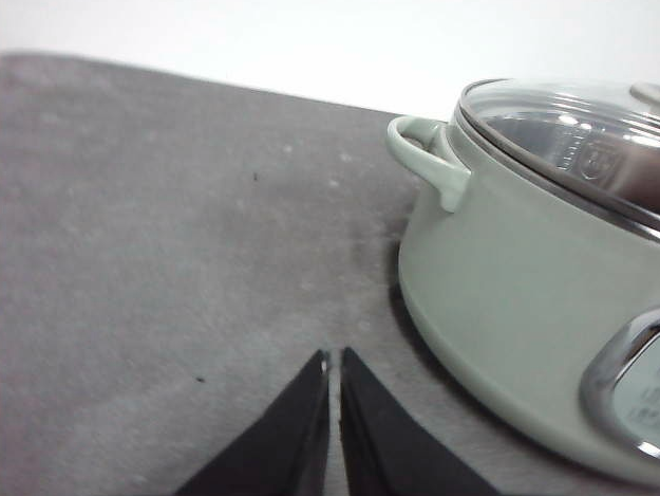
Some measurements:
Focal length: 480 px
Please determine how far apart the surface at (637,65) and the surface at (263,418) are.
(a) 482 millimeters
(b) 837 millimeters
(b) 837 millimeters
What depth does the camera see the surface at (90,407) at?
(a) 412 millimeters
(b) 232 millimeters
(b) 232 millimeters
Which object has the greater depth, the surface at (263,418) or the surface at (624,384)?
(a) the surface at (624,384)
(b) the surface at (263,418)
(a) the surface at (624,384)
